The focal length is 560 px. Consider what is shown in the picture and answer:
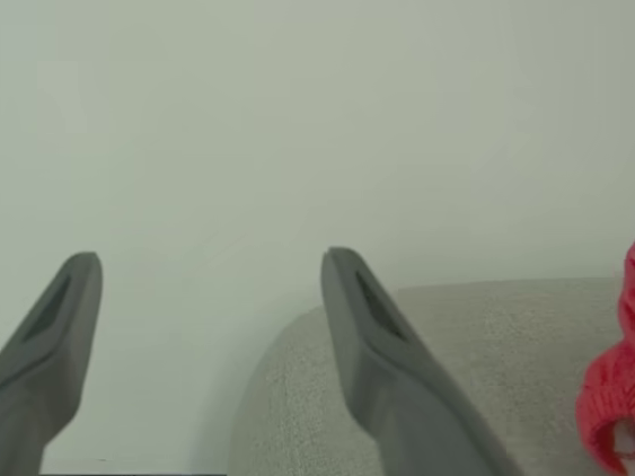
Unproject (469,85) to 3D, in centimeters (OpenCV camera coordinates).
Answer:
(8.7, -9.0, 36.6)

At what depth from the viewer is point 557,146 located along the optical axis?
392mm

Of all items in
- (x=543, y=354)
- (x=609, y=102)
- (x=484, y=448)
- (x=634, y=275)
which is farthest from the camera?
(x=609, y=102)

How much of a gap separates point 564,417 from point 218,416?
1.053 ft

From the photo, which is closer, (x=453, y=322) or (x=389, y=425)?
(x=389, y=425)

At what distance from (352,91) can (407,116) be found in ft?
0.125

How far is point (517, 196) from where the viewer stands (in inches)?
16.09

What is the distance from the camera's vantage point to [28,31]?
31.7 centimetres

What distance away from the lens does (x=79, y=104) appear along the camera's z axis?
0.345 m

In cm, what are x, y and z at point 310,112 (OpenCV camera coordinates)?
(-0.5, -7.9, 36.4)

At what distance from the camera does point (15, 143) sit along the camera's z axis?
0.354 meters

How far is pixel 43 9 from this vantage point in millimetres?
312

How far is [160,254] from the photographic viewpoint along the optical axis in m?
0.413

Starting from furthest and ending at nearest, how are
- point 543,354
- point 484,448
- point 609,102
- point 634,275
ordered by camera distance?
point 609,102 → point 543,354 → point 634,275 → point 484,448

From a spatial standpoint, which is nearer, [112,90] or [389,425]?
[389,425]

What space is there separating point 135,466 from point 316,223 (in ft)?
1.094

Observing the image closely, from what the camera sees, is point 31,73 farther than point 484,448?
Yes

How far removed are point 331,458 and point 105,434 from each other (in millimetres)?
342

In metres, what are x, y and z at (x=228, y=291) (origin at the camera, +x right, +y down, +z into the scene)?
(-0.067, 0.041, 0.436)

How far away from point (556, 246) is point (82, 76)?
13.21 inches

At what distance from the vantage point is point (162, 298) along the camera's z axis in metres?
0.435

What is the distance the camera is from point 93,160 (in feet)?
1.203

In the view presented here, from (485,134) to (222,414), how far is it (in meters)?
0.320
